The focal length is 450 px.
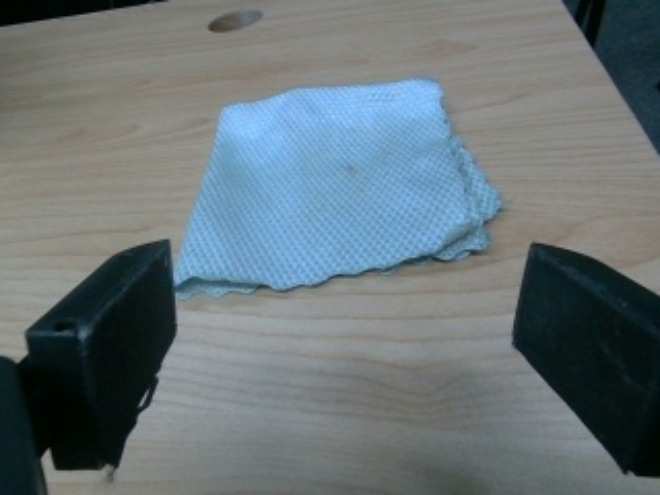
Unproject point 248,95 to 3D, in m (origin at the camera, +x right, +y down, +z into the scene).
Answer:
(-0.054, -0.099, 0.290)

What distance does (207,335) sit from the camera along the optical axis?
0.166 m

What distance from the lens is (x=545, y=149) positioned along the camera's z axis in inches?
8.34

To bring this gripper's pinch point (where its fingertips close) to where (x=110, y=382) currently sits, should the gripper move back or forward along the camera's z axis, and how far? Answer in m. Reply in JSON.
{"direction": "back", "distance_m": 0.044}

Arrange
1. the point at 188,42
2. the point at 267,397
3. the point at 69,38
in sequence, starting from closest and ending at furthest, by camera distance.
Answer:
1. the point at 267,397
2. the point at 188,42
3. the point at 69,38

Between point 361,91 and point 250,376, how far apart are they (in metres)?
0.161

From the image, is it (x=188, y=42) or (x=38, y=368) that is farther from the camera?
(x=188, y=42)

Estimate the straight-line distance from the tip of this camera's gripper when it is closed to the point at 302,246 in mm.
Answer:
72

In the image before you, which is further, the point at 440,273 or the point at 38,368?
the point at 440,273

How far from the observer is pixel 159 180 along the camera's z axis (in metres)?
0.239

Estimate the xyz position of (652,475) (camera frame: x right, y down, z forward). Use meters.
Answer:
(0.048, 0.034, 0.070)

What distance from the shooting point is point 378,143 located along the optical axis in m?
0.222

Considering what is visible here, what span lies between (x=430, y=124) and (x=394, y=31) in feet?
0.450

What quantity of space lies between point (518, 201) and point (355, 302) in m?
0.083

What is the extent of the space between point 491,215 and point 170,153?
0.178 m

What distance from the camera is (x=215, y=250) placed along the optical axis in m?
0.180

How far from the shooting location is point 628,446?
7.1 centimetres

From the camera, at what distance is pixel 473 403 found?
0.448 ft

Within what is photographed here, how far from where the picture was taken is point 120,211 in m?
0.224

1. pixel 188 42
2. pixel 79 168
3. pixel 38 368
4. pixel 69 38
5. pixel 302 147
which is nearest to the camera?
pixel 38 368

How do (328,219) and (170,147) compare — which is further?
(170,147)

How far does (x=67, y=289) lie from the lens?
19.2 cm

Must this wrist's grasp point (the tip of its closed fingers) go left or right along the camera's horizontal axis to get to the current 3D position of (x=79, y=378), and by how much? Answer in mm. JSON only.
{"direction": "left", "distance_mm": 38}

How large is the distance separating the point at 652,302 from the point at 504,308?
0.087 meters

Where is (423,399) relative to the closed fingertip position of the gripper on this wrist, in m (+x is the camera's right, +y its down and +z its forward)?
(0.027, 0.040, 0.027)

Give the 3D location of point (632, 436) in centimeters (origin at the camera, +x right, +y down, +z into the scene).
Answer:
(4.5, 2.8, 7.0)

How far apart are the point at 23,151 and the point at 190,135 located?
12.1 centimetres
